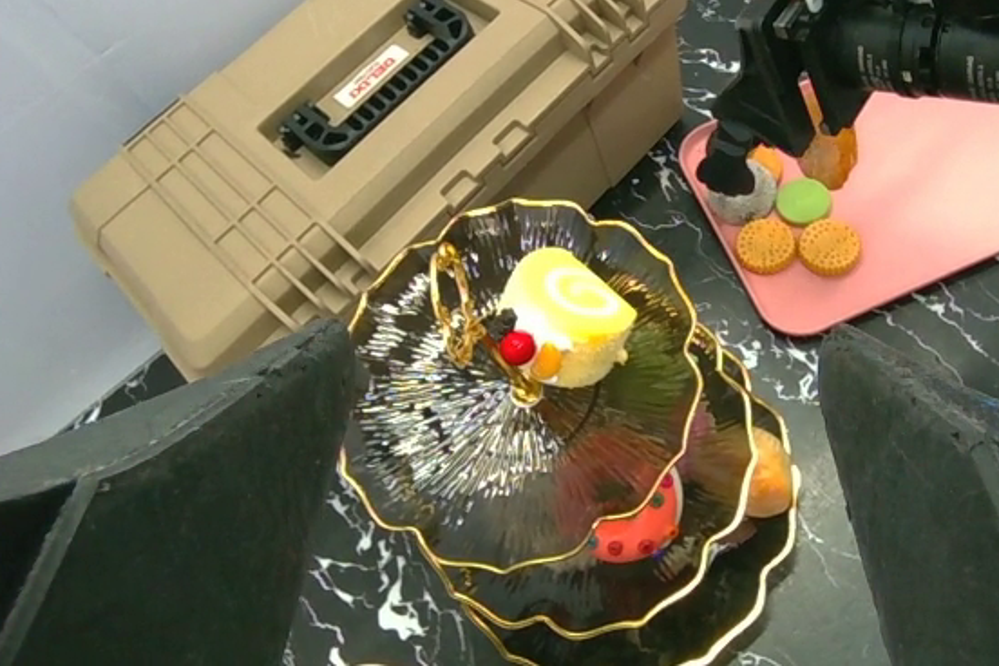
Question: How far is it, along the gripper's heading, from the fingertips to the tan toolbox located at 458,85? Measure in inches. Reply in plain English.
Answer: About 12.5 inches.

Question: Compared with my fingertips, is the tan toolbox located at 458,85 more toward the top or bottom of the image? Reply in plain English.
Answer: The tan toolbox located at 458,85 is nearer the top of the image than the fingertips.

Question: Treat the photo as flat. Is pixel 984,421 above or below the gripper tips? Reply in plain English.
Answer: In the photo, pixel 984,421 is below the gripper tips.

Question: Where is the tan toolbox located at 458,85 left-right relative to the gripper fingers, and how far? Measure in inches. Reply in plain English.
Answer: That's 3.4 inches to the left.

